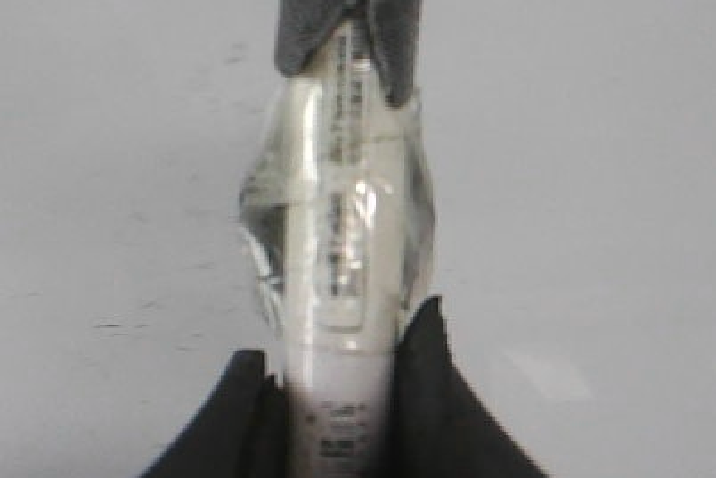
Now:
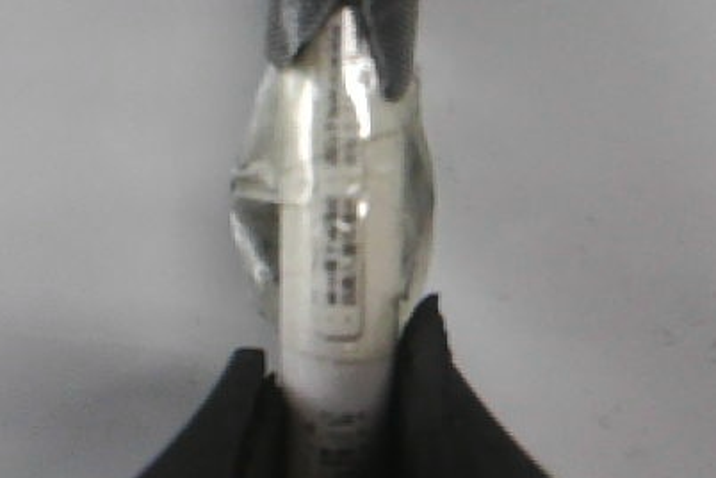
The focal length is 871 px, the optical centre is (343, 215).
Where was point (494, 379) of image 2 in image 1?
[84, 161]
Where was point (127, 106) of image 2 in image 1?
out of view
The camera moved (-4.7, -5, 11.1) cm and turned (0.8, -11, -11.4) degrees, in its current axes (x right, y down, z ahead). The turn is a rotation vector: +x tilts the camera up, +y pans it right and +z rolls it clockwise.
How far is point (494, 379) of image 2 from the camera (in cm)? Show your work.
In image 1: (84, 161)
Lens distortion: small
With the camera's turn undone = (84, 161) rotated by (-0.8, 11, 11.4) degrees = (271, 143)
Parallax in y = 143 - 379 = -236 px
Pixels from centre = 143 - 215 = -72 px
Depth = (focal length * move down - pixels from centre * move ahead) / parallax = (871 * (-5) - (-72) * 11.1) / (-236) = (-4355 - (-799.2)) / (-236) = -3555.8 / (-236) = 15.1 cm
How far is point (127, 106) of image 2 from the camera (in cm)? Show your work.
In image 1: out of view, so can't triangulate
Estimated depth ~ 14.7 cm
